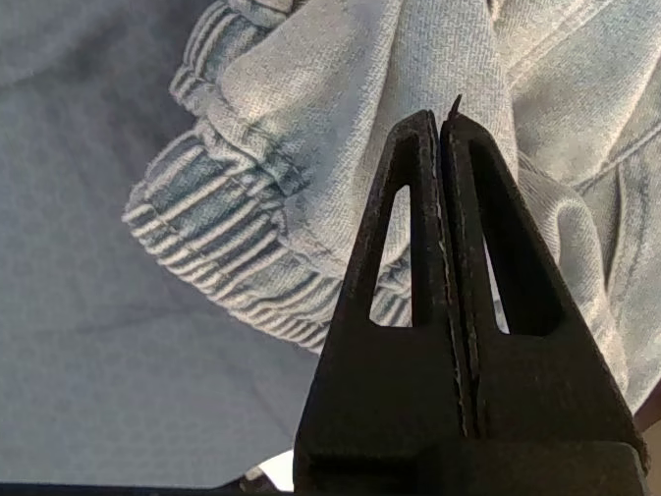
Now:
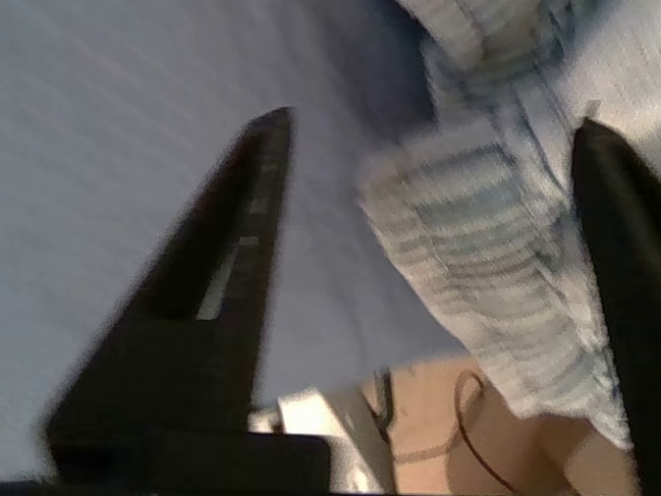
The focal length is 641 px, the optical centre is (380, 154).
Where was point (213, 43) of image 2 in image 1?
[57, 178]
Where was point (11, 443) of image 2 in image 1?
out of view
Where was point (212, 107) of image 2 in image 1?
[68, 231]
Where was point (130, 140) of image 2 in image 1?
[0, 274]
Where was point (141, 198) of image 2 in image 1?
[22, 322]
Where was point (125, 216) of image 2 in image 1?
[10, 340]
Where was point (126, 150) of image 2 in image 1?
out of view
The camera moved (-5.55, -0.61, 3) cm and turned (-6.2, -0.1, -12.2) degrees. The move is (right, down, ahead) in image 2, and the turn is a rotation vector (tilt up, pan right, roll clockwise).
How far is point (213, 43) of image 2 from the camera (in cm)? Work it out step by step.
Same point in image 1: (57, 178)
Lens distortion: small
With the camera's turn undone = (57, 178) rotated by (6.2, 0.1, 12.2) degrees = (66, 40)
Disparity in x = 66 - 213 = -147 px
Pixels from centre = 66 - 380 = -314 px
Depth = (focal length * move right - pixels from centre * move ahead) / disparity = (641 * (-5.55) - (-314) * 3) / (-147) = (-3557.55 - (-942)) / (-147) = -2615.55 / (-147) = 17.8 cm
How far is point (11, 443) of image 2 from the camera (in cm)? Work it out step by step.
Same point in image 1: out of view, so can't triangulate
Depth by eye ≈ 19.0 cm
